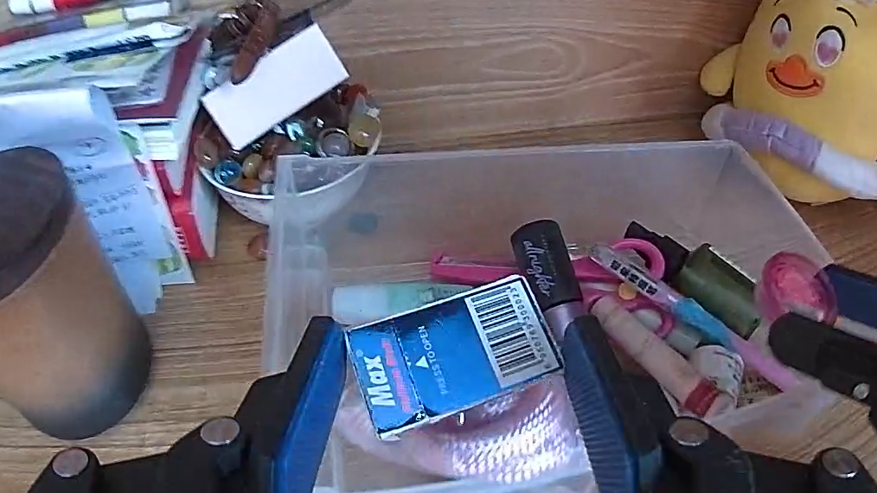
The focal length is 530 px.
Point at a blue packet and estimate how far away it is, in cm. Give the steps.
Pixel: (435, 361)
Edge pixels: (359, 387), (541, 316)
Size in pixels = √((541 − 359)² + (387 − 316)²) = 195 px
Physical size ≈ 4.6 cm
Depth = focal length × physical size ÷ size in pixels = 530 × 4.6 ÷ 195 = 12.5 cm
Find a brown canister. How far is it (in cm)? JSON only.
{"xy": [3, 259], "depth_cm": 13.2}
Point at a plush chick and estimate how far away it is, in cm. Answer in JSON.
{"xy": [819, 75], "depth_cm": 29.4}
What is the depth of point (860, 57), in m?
0.273
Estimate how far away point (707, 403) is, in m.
0.191
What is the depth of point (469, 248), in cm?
30.4
